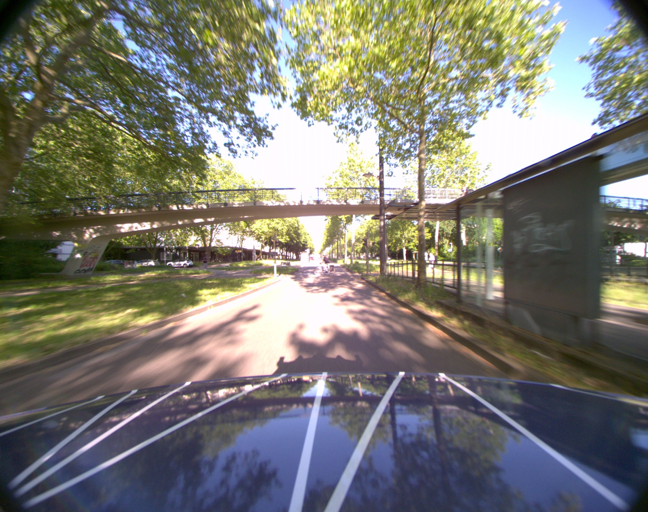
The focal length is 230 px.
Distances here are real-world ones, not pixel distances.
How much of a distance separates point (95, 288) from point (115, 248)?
4906cm

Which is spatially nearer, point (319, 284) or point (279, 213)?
point (319, 284)

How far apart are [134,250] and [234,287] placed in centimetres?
4296

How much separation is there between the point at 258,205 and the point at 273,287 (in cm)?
683

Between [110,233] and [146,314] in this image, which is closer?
[146,314]

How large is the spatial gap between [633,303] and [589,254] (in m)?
7.26

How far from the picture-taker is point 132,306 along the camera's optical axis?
7.58 m

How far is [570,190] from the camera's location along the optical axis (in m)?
2.73

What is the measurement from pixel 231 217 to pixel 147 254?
46.6m

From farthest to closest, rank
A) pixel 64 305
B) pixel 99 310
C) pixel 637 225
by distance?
pixel 637 225 > pixel 64 305 > pixel 99 310

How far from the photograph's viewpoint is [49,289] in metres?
11.1

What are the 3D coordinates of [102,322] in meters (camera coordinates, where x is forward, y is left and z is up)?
(5.54, 5.43, -1.57)

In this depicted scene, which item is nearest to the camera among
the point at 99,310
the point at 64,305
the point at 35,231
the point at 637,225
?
the point at 99,310

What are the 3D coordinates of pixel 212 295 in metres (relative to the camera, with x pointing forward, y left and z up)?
(9.00, 4.47, -1.47)

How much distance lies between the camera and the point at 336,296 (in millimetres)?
9449

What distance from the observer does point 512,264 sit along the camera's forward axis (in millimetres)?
3589

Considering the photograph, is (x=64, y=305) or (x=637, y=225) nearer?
(x=64, y=305)

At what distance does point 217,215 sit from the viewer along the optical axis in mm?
17521

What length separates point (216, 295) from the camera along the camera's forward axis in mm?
9311

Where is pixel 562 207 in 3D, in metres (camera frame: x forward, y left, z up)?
(2.82, -2.93, 0.63)

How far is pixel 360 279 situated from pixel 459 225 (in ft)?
35.5

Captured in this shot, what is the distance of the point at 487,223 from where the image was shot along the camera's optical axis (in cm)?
509

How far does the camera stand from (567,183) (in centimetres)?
276
